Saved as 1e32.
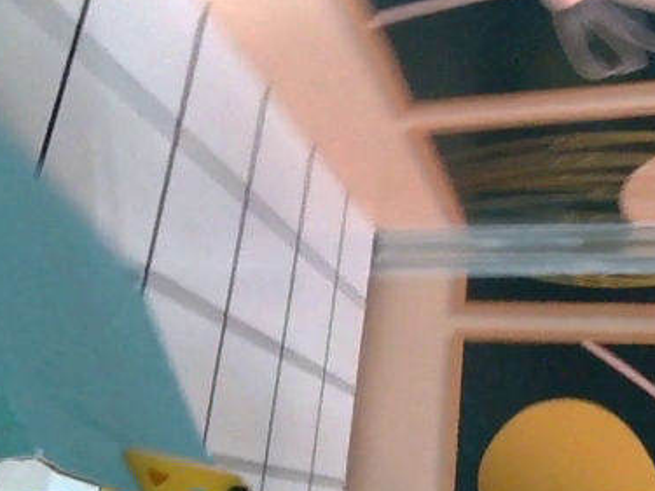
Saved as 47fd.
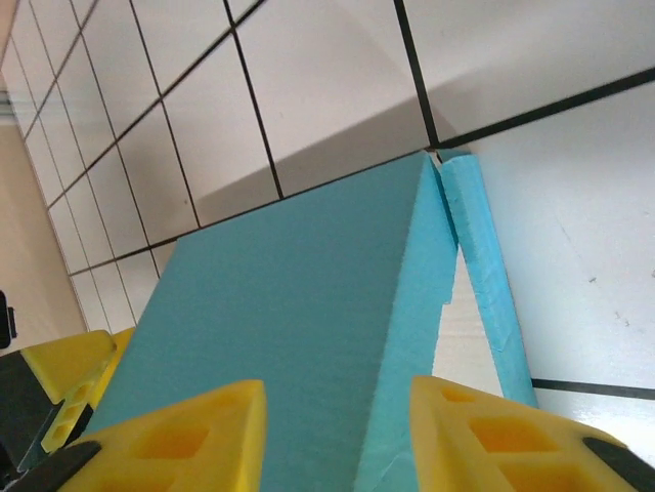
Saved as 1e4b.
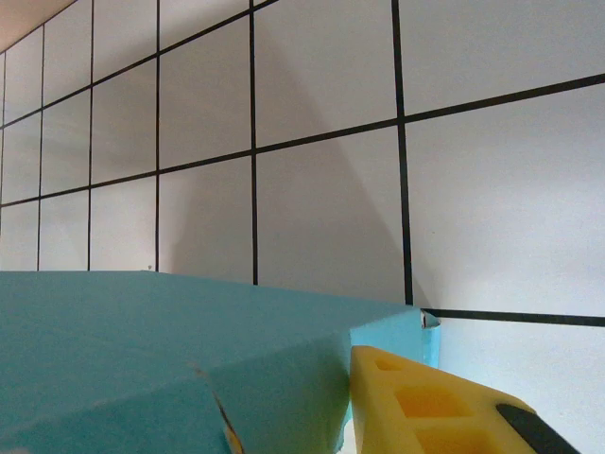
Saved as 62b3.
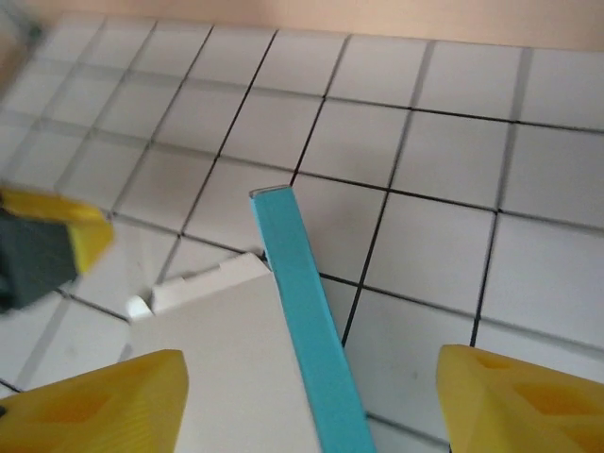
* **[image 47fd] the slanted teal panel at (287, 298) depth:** 15.1 centimeters.
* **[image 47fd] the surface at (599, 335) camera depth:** 14.0 centimeters.
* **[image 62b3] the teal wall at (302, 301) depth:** 20.6 centimeters.
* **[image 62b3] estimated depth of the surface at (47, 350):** 38.3 centimeters.
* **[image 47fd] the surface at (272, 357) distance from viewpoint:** 13.7 centimeters.
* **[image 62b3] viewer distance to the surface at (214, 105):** 46.3 centimeters.
